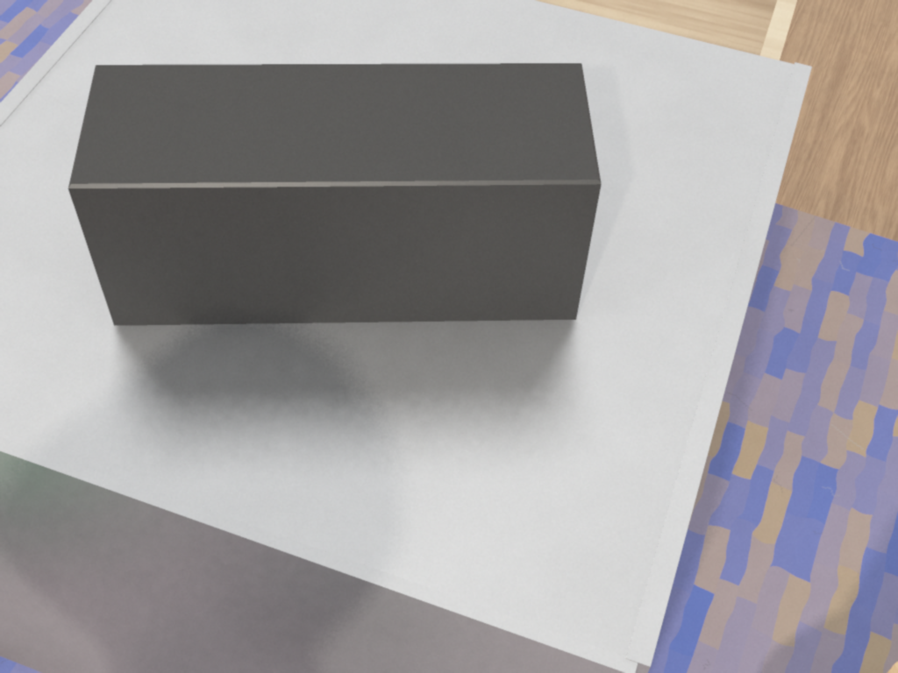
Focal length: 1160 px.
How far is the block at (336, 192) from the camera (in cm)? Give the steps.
True size ≈ 13.9 cm
Edges: (70, 195), (599, 191)
Apparent size = √((599 − 70)² + (195 − 191)²) = 529 px
Distance = focal length × true size ÷ apparent size = 1160 × 13.9 ÷ 529 = 30.5 cm
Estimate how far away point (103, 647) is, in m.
0.436
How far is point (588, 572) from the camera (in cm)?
30.5
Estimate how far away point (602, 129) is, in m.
0.407
